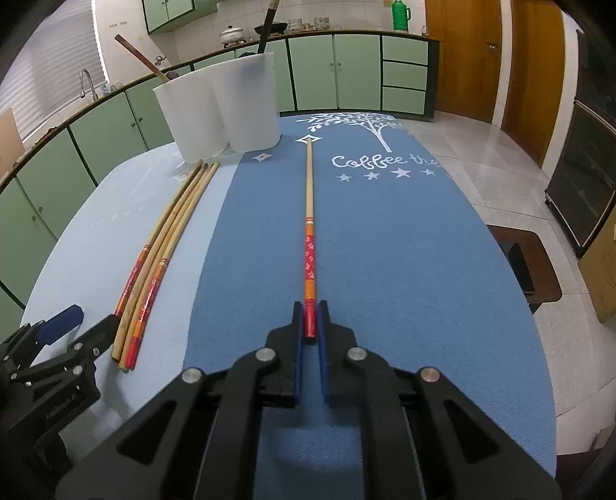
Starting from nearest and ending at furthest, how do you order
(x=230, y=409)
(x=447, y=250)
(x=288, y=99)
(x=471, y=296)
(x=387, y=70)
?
(x=230, y=409), (x=471, y=296), (x=447, y=250), (x=387, y=70), (x=288, y=99)

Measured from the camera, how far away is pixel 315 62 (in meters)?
1.444

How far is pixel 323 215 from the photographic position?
18.1 centimetres

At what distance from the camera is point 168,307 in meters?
0.139

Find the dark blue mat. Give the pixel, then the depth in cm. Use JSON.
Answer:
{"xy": [404, 250], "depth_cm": 15.1}

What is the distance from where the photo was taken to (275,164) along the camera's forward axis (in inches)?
9.52

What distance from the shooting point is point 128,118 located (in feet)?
3.464

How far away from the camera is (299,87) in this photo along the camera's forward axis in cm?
165.2

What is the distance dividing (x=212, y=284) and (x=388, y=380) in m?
0.125

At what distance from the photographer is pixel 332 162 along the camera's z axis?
0.763 feet

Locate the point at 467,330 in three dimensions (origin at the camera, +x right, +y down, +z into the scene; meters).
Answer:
(0.092, 0.045, 0.109)

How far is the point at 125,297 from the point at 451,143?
1.902m

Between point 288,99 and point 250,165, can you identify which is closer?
point 250,165

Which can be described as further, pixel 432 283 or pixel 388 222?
pixel 388 222

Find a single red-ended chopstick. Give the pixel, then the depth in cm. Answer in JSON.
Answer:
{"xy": [309, 215], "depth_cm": 17.8}

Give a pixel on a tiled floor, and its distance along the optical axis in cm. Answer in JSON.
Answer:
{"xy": [501, 154], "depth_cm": 129.3}

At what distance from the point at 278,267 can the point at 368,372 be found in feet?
0.320

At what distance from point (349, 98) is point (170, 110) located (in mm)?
1893

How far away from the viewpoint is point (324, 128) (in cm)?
30.0

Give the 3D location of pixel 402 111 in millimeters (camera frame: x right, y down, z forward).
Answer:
(794, -1196, 1640)
